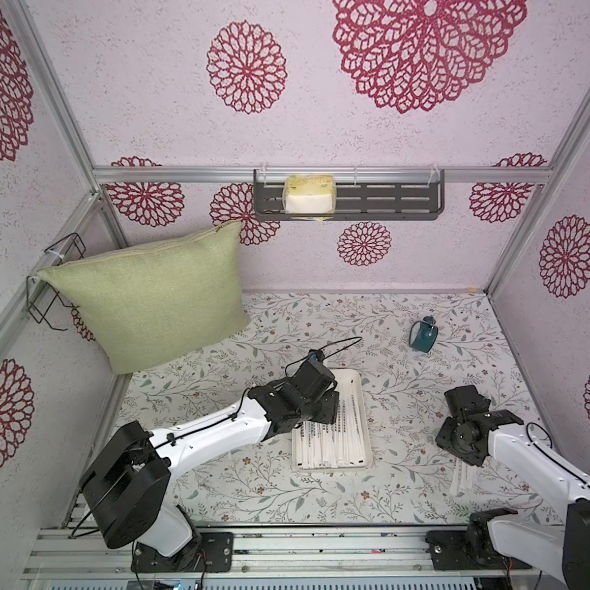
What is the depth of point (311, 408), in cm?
70.3
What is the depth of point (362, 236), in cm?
113.7
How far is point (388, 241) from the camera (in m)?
1.148
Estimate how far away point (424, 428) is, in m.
0.932
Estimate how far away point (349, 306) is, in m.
1.210
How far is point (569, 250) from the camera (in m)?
0.930
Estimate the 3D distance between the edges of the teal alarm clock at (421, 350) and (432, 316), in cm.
10.3
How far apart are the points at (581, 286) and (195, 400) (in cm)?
102.0
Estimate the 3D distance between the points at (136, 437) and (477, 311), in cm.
108.7
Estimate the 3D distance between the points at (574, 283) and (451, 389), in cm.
48.0
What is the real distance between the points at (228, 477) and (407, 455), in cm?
43.3
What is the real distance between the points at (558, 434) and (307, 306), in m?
0.788
